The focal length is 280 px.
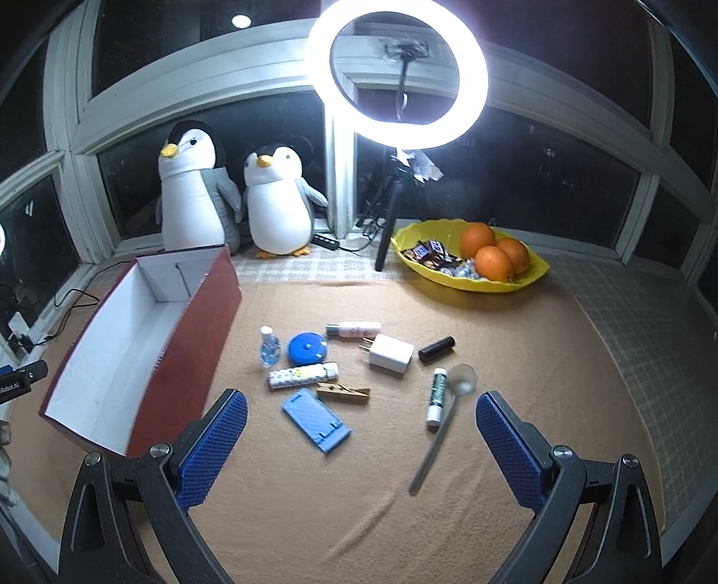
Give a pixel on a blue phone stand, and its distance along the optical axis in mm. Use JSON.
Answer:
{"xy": [317, 421], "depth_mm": 269}

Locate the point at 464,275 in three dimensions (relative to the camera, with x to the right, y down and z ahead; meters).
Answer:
(0.170, -0.028, 0.427)

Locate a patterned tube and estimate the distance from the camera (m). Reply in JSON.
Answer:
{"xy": [303, 374], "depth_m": 0.308}

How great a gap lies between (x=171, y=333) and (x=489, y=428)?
0.901 feet

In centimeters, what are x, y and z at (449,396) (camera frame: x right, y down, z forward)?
(10.5, 11.9, 29.3)

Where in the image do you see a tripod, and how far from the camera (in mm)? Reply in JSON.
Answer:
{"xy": [388, 217], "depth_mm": 463}

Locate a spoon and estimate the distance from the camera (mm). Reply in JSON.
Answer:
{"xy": [443, 423], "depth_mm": 267}

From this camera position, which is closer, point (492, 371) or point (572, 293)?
point (492, 371)

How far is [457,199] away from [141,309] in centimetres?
67.1

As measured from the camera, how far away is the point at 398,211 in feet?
1.508

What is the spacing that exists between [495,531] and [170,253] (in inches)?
21.62

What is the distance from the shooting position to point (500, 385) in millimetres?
304

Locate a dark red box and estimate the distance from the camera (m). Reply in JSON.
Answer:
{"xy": [197, 342], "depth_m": 0.277}

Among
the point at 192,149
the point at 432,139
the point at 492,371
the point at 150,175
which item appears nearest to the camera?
the point at 492,371

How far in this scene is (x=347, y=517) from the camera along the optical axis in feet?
0.630

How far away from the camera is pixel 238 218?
0.496 meters

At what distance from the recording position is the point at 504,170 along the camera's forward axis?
52.5 cm

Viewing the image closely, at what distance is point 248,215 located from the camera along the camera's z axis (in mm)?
484

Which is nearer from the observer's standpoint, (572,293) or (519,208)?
(572,293)

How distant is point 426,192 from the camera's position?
0.573m

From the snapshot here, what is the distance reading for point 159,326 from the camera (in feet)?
1.217

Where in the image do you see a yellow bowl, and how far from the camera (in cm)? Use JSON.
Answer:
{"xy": [530, 274], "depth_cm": 45.3}

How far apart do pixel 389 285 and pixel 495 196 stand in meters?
0.360
